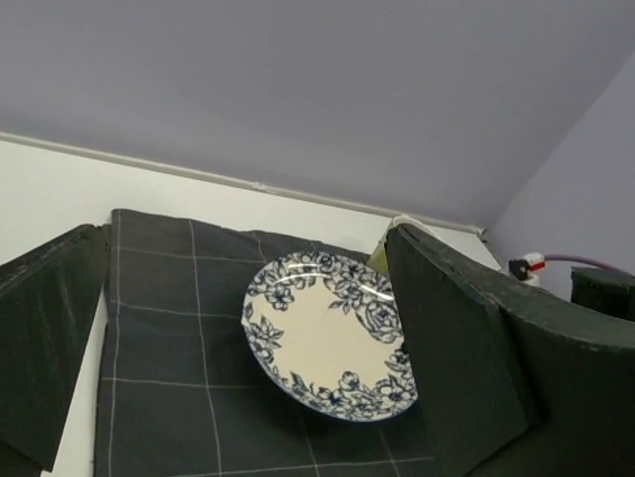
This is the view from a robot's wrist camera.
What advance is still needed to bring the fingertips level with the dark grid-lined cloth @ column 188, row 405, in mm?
Still 53 mm.
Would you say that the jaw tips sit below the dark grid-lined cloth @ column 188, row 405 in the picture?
No.
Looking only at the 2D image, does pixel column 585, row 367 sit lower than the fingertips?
Yes.
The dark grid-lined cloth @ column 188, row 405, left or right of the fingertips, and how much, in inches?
Looks like 2.7 in to the left.
